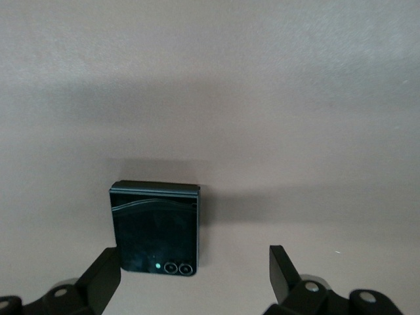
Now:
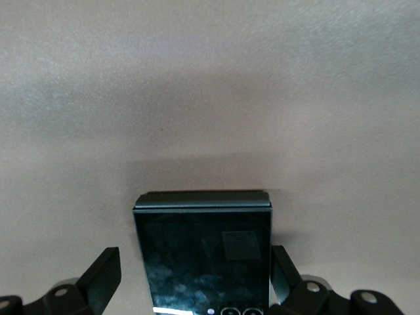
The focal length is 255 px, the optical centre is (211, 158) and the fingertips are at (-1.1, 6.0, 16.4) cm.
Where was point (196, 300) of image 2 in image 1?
[148, 257]
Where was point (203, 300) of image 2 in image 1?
[152, 257]
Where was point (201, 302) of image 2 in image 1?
[151, 258]
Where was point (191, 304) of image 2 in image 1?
[145, 259]
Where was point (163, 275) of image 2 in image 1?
[126, 237]
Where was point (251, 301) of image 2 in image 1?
[184, 259]
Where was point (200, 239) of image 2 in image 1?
[152, 214]
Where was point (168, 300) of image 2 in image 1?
[130, 255]
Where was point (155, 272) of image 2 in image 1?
[121, 235]
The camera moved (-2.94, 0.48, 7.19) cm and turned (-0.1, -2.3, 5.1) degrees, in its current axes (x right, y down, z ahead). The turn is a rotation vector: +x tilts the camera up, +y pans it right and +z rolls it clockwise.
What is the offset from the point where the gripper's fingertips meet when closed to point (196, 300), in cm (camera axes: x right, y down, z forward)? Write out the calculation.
In image 1: (148, 257)
Lens distortion: small
Without the rotation = (148, 257) rotated by (0.1, 2.3, -5.1) degrees = (168, 260)
Shift in y = 260 - 300 = -40 px
Pixels from centre = 260 - 158 = 102 px
Depth = (focal length * move down - pixels from centre * move ahead) / shift = (255 * 0.48 - 102 * 7.19) / (-40) = (122.4 - 733.38) / (-40) = -610.98 / (-40) = 15.3 cm
Right of the camera = (x - centre x) * depth / focal length = (196 - 211) * 15.3 / 255 = -0.9 cm
Down from the camera = (y - centre y) * depth / focal length = (300 - 158) * 15.3 / 255 = 8.5 cm
From the fingertips = (right, down, depth) - fingertips = (-0.9, 8.5, 15.3) - (-1.1, 6.0, 16.4) = (0.2, 2.5, -1.1) cm
Between the fingers? no
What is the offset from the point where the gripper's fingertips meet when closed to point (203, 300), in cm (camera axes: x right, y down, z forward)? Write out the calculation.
In image 1: (152, 257)
Lens distortion: small
Without the rotation = (152, 257) rotated by (0.1, 2.3, -5.1) degrees = (172, 260)
Shift in y = 260 - 300 = -40 px
Pixels from centre = 260 - 158 = 102 px
Depth = (focal length * move down - pixels from centre * move ahead) / shift = (255 * 0.48 - 102 * 7.19) / (-40) = (122.4 - 733.38) / (-40) = -610.98 / (-40) = 15.3 cm
Right of the camera = (x - centre x) * depth / focal length = (203 - 211) * 15.3 / 255 = -0.5 cm
Down from the camera = (y - centre y) * depth / focal length = (300 - 158) * 15.3 / 255 = 8.5 cm
From the fingertips = (right, down, depth) - fingertips = (-0.5, 8.5, 15.3) - (-1.1, 6.0, 16.4) = (0.6, 2.5, -1.1) cm
Between the fingers? no
